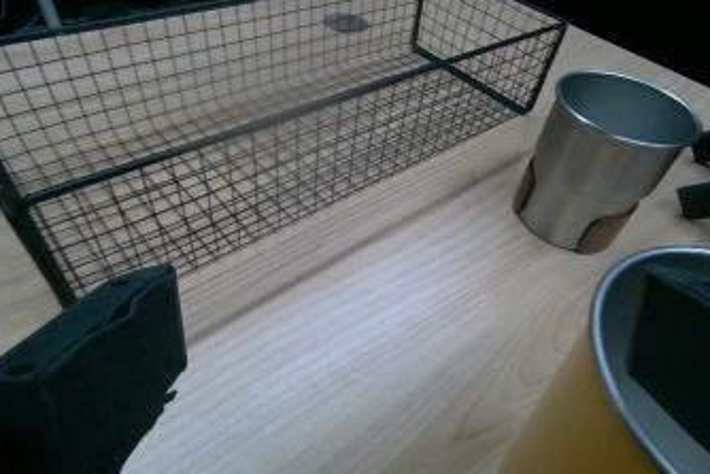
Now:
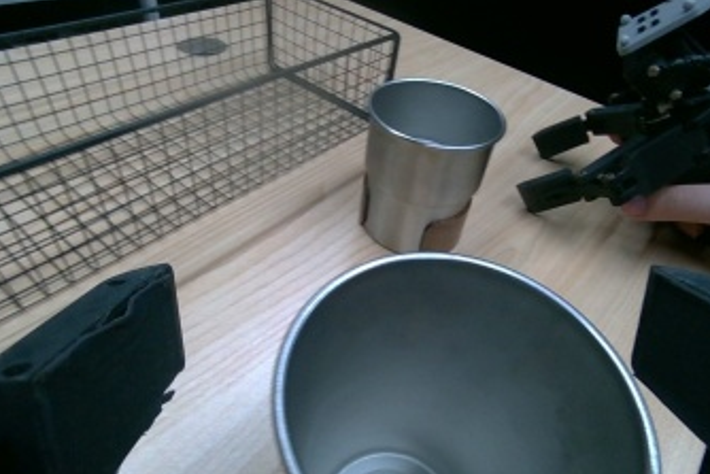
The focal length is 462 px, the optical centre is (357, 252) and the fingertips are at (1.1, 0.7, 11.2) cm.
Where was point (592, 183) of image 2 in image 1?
out of view
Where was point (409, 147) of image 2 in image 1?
[595, 137]
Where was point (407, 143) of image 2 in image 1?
[595, 133]
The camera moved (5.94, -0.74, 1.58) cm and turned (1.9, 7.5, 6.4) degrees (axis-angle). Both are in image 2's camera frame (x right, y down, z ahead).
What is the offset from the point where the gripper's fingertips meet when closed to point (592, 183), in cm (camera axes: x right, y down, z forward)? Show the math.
Match in image 1: out of view, so can't triangulate
Estimated depth ≈ 29.3 cm
Right of the camera = (x − centre x) × depth / focal length = (592 − 357) × 29.3 / 462 = 14.9 cm
Down from the camera = (y − centre y) × depth / focal length = (183 − 252) × 29.3 / 462 = -4.4 cm
Offset = (right, down, depth) − fingertips = (14.9, -4.4, 29.3) − (1.1, 0.7, 11.2) = (13.8, -5.1, 18.1) cm
Between the fingers? no
